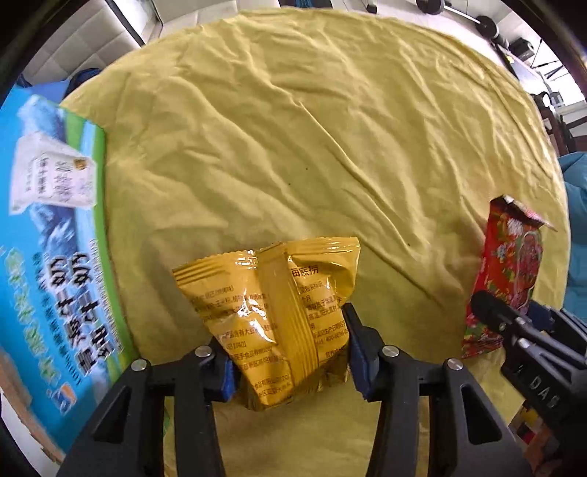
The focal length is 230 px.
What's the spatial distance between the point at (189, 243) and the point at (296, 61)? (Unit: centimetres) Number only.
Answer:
16.1
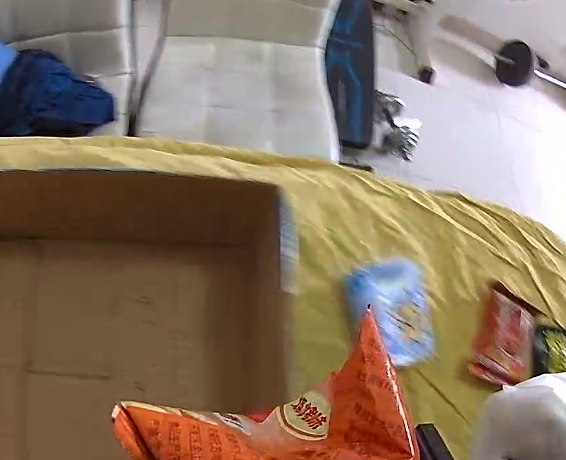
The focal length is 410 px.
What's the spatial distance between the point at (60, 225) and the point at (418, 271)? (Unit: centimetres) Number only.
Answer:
33.3
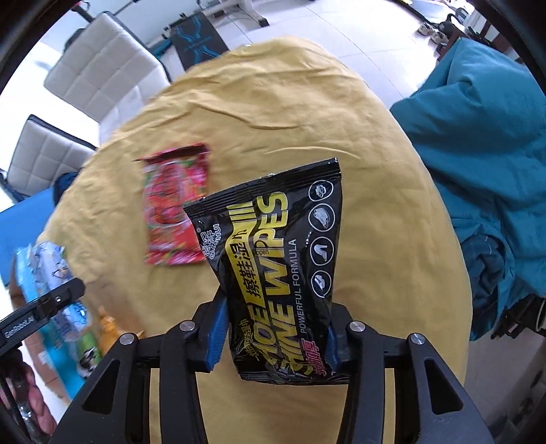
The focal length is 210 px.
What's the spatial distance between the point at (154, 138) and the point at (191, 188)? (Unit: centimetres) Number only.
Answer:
8.5
